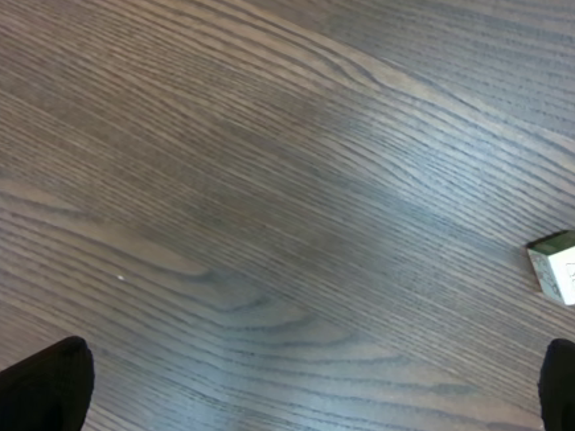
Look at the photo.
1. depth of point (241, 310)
approx. 280 mm
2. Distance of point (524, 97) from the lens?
approx. 249 mm
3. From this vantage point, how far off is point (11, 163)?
approx. 288 mm
